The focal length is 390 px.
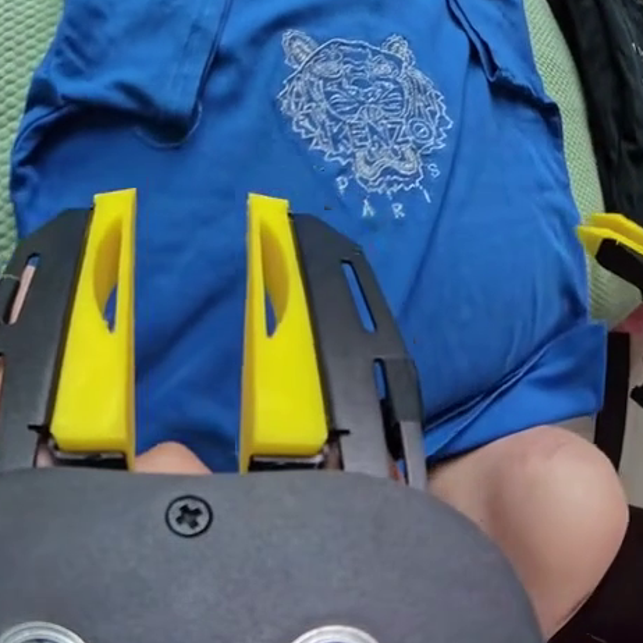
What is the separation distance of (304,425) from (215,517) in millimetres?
26

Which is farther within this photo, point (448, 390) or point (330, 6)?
point (448, 390)

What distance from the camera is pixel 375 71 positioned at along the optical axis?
25.0 centimetres

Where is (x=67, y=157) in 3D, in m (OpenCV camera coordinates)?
(-0.133, -0.084, 0.163)

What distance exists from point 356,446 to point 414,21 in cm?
33.5

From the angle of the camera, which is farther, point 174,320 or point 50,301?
point 174,320

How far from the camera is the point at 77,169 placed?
0.167 m

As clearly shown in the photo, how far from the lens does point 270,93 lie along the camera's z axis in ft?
0.699

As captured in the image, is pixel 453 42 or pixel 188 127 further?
pixel 453 42

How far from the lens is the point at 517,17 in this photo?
1.045ft

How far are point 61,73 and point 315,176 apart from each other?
0.541 feet

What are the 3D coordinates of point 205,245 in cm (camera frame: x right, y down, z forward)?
(-6.4, -4.2, 20.8)

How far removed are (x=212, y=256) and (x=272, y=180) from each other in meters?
0.059

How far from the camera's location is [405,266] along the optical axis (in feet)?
0.876

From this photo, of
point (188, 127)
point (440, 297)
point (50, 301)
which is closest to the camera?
point (50, 301)

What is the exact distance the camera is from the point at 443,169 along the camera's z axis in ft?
0.913

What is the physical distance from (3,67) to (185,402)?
0.229m

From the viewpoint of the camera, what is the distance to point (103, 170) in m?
0.174

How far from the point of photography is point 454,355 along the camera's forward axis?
11.71 inches

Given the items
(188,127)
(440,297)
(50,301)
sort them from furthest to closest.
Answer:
1. (440,297)
2. (188,127)
3. (50,301)

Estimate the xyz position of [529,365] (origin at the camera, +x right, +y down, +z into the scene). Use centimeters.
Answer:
(19.8, 4.9, 36.1)

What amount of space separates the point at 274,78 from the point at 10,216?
184 mm

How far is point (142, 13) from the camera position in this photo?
0.161m
